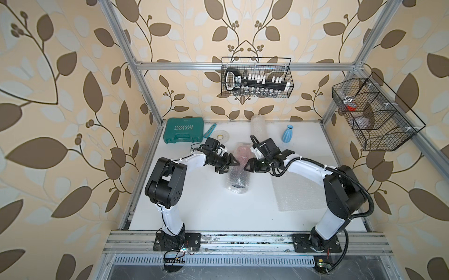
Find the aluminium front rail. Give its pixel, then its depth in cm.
(115, 242), 77.1 cm
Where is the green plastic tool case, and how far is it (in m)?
(191, 128), 1.119 m
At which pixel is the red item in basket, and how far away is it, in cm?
(352, 109), 82.9 cm
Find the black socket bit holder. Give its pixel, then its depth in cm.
(234, 80), 85.8 cm
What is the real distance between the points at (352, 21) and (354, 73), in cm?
25.4
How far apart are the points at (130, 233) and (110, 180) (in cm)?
25.9
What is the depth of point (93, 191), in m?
0.684
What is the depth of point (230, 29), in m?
0.812
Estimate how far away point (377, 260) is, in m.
0.731
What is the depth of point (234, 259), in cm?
72.1
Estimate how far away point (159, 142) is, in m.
1.121
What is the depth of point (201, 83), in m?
1.031
